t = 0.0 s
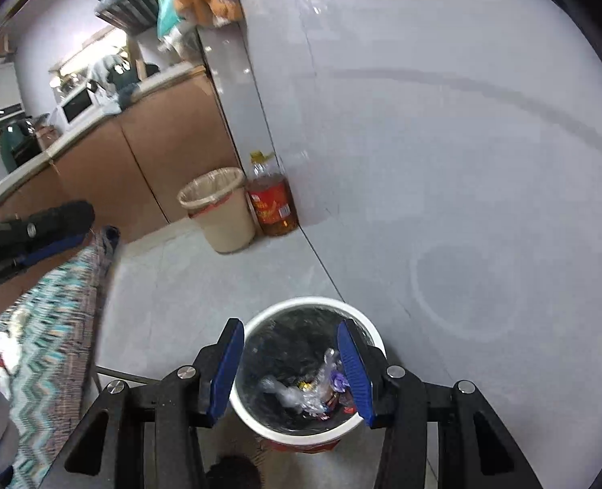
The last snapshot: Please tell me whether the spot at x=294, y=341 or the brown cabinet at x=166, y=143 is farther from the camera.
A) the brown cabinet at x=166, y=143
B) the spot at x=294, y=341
A
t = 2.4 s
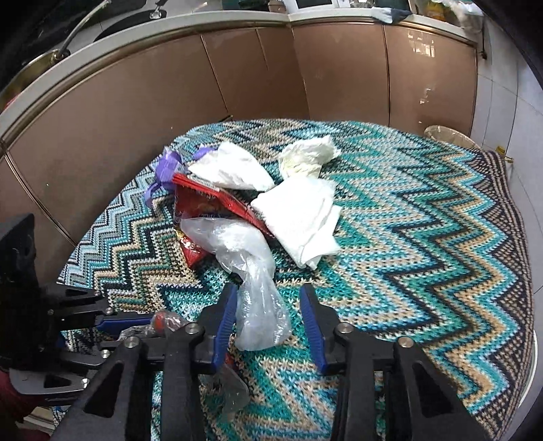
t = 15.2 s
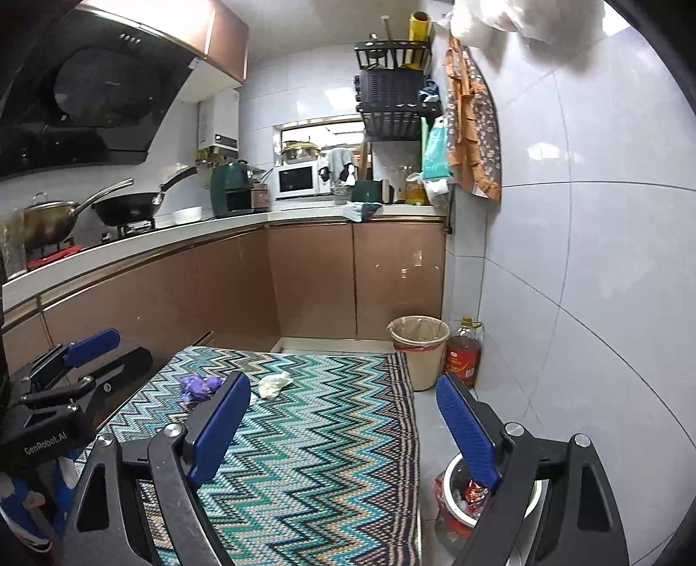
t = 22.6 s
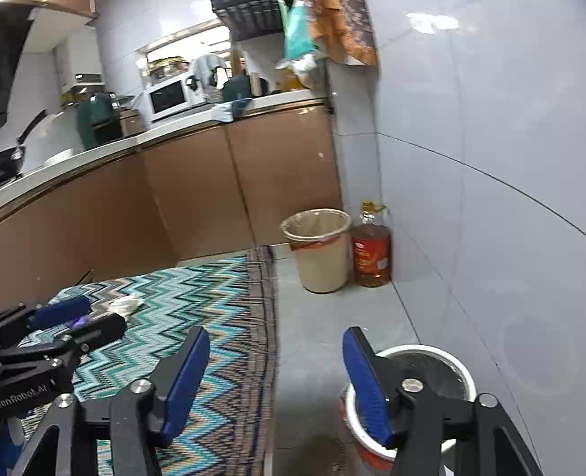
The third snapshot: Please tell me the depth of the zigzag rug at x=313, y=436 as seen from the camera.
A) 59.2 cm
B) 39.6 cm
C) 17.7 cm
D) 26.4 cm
B
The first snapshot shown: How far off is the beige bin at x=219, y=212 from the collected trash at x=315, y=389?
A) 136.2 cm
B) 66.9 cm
B
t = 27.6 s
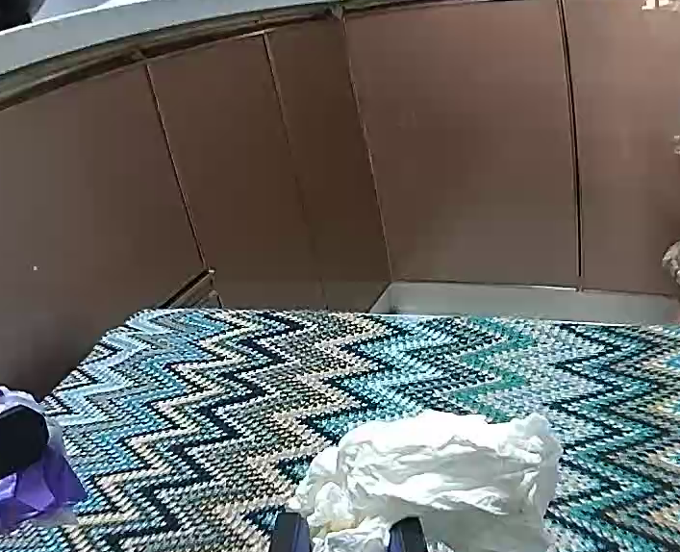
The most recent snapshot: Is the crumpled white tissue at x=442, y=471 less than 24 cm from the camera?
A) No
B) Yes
B
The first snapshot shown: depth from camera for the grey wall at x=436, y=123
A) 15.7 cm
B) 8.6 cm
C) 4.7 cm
A
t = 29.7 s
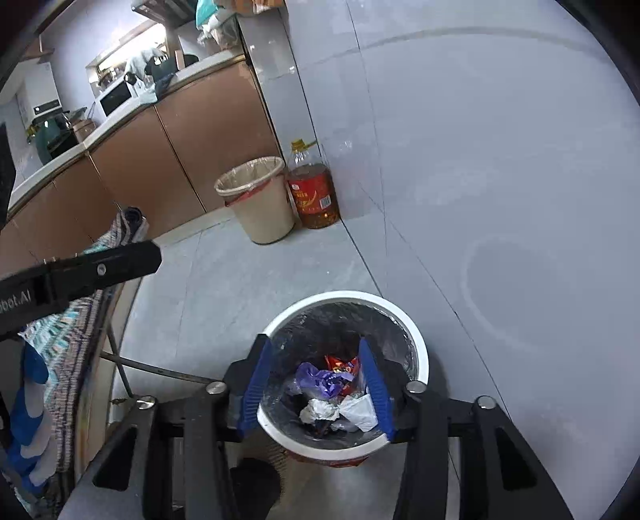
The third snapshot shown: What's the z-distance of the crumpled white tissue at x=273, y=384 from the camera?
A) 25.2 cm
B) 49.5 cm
B
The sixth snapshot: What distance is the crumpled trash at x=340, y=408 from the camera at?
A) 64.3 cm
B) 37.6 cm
B
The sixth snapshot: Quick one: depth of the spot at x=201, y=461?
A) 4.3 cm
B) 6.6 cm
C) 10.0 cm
A
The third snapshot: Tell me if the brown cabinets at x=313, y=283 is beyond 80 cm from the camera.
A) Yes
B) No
A
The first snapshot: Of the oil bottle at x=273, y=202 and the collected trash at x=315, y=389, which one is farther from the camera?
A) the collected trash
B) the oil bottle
B
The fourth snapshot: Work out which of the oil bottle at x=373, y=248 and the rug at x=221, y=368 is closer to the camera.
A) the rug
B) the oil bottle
A
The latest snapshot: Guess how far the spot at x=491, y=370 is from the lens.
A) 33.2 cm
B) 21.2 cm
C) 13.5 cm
B
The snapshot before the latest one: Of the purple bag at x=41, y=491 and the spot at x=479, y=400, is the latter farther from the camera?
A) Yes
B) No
A
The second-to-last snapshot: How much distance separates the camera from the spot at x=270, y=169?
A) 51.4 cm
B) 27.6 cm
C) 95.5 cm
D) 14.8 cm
C
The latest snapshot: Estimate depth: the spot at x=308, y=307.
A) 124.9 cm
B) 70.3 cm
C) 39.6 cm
C
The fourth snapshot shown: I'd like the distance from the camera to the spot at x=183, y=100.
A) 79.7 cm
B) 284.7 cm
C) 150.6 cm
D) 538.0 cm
C
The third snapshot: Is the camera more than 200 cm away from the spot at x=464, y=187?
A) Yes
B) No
B
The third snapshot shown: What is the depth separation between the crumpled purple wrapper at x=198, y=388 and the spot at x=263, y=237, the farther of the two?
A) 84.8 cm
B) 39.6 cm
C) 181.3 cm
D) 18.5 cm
A
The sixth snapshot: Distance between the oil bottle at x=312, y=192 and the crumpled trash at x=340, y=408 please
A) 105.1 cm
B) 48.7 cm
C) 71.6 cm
C
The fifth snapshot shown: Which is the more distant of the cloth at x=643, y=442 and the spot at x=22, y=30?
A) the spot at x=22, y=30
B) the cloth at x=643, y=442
A
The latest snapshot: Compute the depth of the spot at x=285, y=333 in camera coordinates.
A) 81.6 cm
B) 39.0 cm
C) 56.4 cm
B
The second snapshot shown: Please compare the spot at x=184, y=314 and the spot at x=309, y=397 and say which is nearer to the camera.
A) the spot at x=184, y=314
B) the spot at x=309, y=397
B
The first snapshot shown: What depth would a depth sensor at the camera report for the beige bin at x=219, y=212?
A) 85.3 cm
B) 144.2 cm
A
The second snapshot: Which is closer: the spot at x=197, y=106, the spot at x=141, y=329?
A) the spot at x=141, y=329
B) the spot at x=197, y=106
A
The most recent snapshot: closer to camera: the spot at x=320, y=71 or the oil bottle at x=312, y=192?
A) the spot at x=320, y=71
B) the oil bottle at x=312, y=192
A
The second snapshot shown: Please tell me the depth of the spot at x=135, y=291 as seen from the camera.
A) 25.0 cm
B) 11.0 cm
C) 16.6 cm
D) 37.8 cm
C
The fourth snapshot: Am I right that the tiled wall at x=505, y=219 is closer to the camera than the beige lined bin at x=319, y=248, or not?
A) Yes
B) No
A
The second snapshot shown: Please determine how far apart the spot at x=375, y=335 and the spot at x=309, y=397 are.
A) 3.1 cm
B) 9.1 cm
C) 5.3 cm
C
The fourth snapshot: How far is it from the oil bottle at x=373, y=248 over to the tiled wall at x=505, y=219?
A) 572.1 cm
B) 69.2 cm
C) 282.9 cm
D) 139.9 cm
B
